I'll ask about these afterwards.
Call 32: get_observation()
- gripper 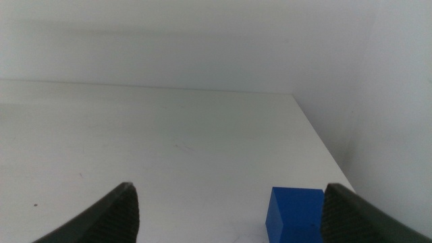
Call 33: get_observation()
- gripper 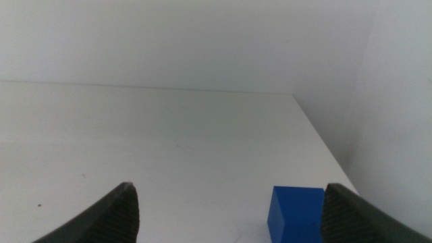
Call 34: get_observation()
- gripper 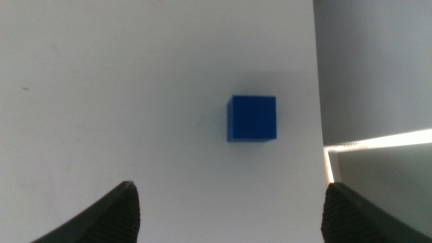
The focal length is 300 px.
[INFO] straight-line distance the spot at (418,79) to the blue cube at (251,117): 27.3 cm.
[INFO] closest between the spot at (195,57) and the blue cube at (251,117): The blue cube at (251,117).
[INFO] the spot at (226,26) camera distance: 40.7 cm.
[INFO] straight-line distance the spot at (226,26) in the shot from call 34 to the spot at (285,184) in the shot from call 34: 21.8 cm.
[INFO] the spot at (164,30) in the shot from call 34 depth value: 39.8 cm.
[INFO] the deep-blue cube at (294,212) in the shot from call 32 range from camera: 26.8 cm.
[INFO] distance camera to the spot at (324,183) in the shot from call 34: 38.2 cm.
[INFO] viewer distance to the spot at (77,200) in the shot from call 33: 34.0 cm.
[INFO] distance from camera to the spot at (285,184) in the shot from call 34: 37.9 cm.
